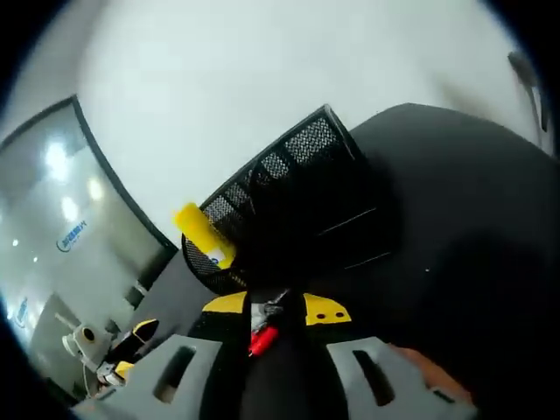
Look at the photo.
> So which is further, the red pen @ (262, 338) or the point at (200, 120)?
point at (200, 120)
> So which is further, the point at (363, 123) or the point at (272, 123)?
point at (272, 123)
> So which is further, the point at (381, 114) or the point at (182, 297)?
point at (381, 114)
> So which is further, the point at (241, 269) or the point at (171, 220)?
point at (171, 220)
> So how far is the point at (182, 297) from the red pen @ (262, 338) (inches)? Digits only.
11.1
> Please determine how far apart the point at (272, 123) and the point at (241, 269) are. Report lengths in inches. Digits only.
16.0
